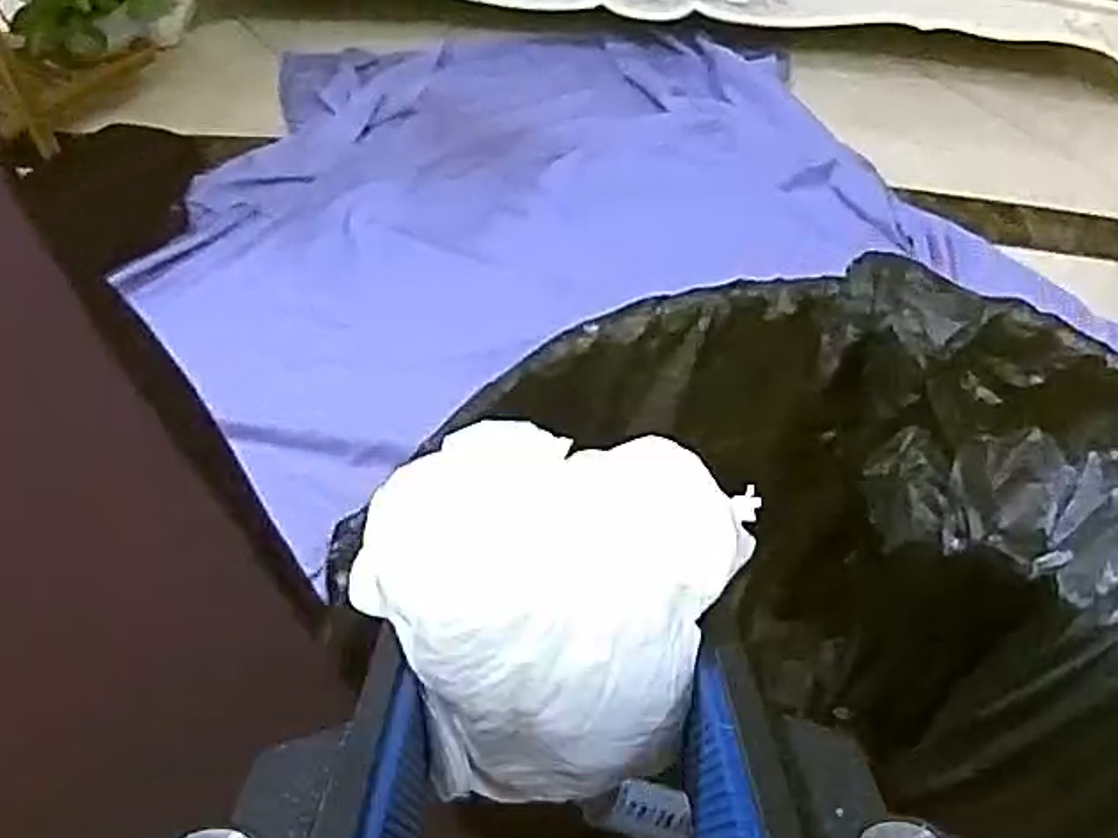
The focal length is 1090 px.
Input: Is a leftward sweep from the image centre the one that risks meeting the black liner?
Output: no
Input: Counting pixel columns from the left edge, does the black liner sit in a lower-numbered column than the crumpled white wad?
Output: no
